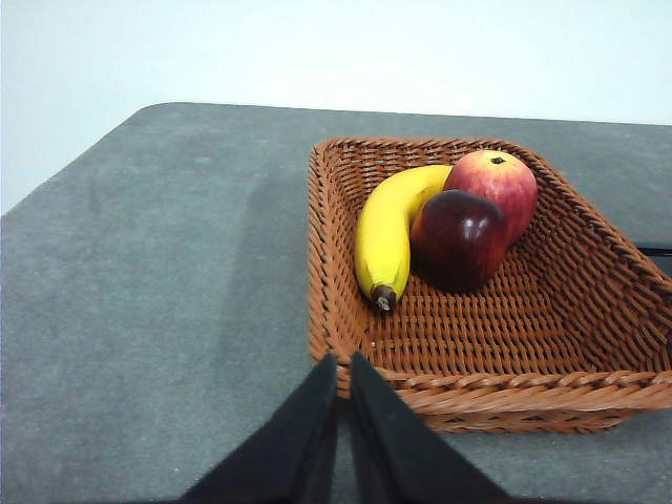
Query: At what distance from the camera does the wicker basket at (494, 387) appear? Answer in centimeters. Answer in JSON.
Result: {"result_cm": 19.2}
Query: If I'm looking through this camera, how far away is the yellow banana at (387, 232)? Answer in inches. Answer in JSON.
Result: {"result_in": 12.3}
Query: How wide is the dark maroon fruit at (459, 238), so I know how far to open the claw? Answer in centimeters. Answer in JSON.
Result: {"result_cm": 6.3}
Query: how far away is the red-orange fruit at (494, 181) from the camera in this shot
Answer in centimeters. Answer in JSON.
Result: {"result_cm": 33.6}
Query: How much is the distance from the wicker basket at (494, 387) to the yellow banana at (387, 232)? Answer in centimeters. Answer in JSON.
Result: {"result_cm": 14.3}
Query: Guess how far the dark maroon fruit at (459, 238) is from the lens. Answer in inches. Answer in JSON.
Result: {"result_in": 11.8}
